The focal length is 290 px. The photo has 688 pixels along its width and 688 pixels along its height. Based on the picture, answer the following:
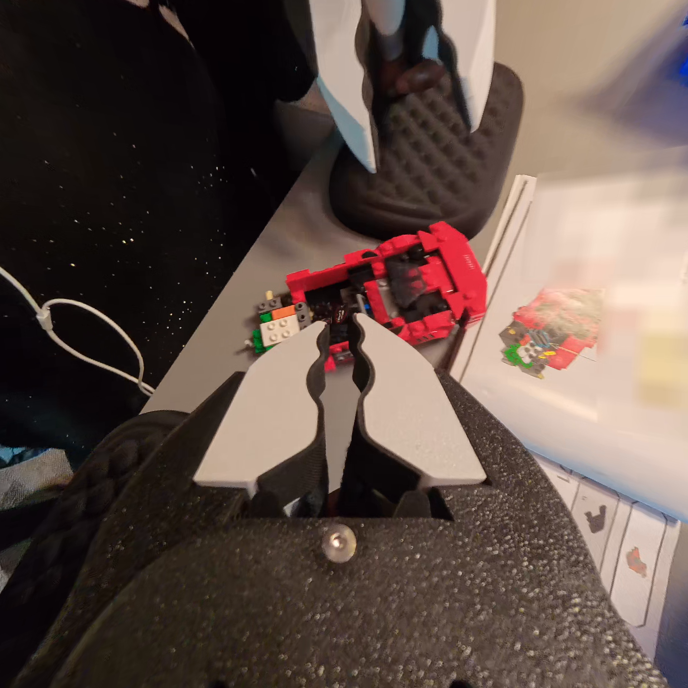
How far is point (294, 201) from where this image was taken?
0.237m

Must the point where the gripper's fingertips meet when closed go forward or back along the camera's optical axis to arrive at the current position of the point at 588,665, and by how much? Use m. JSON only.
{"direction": "back", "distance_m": 0.106}

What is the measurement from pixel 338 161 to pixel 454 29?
0.107 m

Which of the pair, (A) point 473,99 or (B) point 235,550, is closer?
(B) point 235,550

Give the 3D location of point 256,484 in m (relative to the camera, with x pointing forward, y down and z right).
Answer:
(0.063, 0.030, -0.019)

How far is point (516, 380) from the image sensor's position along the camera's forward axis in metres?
0.162

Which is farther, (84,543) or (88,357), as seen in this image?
(88,357)

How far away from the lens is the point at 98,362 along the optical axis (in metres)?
0.205

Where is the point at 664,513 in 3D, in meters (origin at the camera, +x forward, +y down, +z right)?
(0.140, 0.082, 0.156)

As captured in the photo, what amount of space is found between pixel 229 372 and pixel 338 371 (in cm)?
7.5

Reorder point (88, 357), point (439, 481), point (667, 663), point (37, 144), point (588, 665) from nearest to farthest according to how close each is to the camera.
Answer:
point (588, 665), point (439, 481), point (667, 663), point (37, 144), point (88, 357)

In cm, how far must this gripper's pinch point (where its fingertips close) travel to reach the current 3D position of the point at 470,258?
8.7

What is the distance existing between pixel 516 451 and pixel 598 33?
0.403 m

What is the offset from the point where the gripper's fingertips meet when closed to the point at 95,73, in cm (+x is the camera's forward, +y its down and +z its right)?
(2.4, -14.7, -14.4)

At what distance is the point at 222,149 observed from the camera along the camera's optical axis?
0.239 metres

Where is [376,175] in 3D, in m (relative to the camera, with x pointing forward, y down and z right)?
(0.212, -0.124, 0.024)

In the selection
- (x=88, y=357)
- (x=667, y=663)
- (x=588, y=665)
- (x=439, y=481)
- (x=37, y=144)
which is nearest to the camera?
(x=588, y=665)

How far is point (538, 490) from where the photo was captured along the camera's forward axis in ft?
0.201

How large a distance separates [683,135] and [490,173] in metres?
0.156

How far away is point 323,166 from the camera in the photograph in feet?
0.804

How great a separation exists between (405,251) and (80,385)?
24.6 cm

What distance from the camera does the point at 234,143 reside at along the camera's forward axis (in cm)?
24.6

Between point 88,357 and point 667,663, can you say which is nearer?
point 667,663

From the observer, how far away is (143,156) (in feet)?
0.636

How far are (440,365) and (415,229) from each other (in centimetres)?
9.5

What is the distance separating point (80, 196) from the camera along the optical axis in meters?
0.172

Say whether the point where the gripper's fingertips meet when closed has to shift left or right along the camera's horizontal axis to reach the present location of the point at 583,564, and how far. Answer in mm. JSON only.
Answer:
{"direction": "right", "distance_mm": 43}
